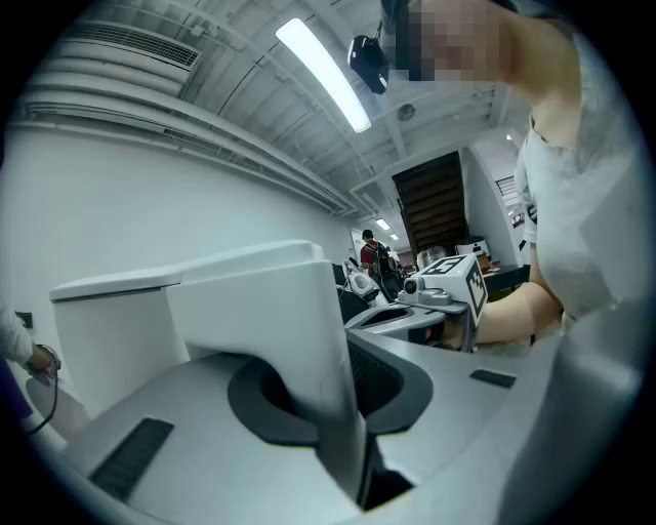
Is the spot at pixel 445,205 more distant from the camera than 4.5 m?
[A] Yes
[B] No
B
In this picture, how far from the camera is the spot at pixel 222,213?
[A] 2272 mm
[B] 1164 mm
B
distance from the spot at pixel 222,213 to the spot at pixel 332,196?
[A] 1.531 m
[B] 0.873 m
A
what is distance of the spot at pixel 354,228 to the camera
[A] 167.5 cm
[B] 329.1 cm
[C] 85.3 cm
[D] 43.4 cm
B
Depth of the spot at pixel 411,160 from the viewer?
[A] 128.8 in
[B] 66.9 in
B
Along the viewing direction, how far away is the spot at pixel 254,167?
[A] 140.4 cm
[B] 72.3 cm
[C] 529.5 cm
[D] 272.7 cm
A
